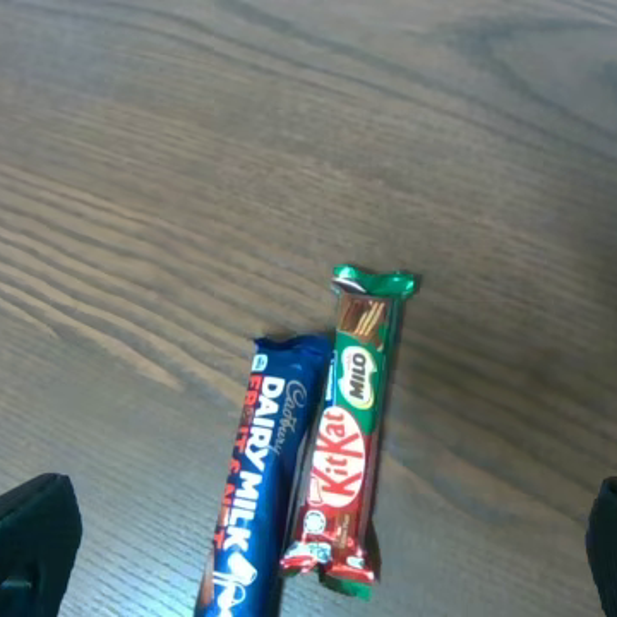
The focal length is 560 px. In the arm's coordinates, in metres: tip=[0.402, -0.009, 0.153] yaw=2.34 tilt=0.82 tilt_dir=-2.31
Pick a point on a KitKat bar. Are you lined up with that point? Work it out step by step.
KitKat bar: at (326, 549)
Where the gripper would land if lowered vertically: (348, 514)
Gap right in the picture ≈ -0.009 m
Gap up in the picture ≈ -0.014 m
Picture right, in the arm's axes = (cos(yaw), sin(yaw)) = (cos(2.34), sin(2.34)) = (-0.696, 0.718)
Picture up, in the arm's axes = (-sin(yaw), cos(yaw)) = (-0.718, -0.696)
Move = gap right × picture right + gap up × picture up = -0.009 × (-0.696, 0.718) + (-0.014) × (-0.718, -0.696) = (0.016, 0.003) m
Target = tip + move = (0.402, -0.009) + (0.016, 0.003) = (0.418, -0.006) m
Length of the move = √(0.016² + 0.003²) = 0.016 m
Lined up (within 0.02 m)? 0.016 < 0.02, so yes
